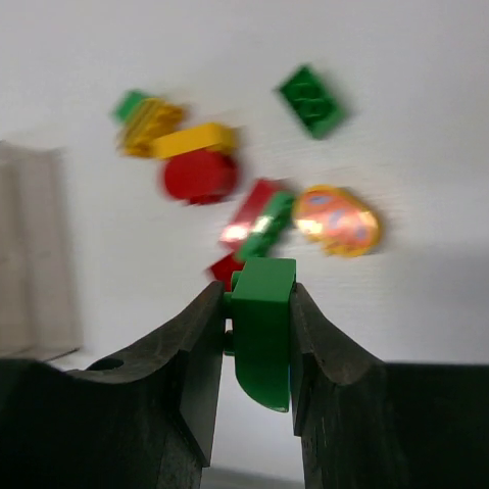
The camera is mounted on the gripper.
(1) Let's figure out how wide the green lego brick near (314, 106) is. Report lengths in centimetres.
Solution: 2.9
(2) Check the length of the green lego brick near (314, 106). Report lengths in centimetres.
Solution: 5.1
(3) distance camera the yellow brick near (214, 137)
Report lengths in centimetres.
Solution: 32.4
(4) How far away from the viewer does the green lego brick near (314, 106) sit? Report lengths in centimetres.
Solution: 30.1
